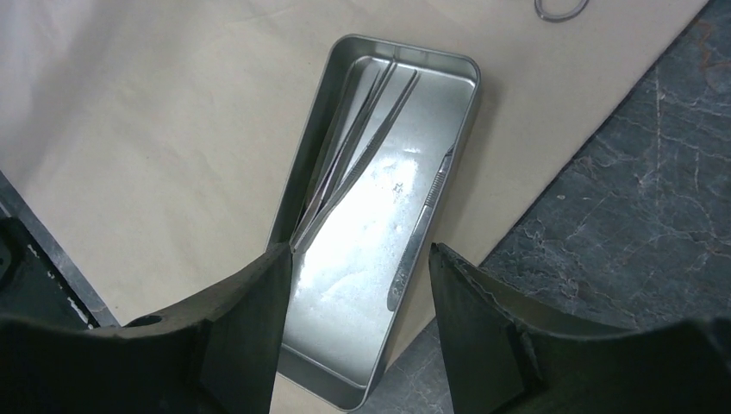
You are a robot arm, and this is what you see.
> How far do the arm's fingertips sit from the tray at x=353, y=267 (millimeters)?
About 87 mm.
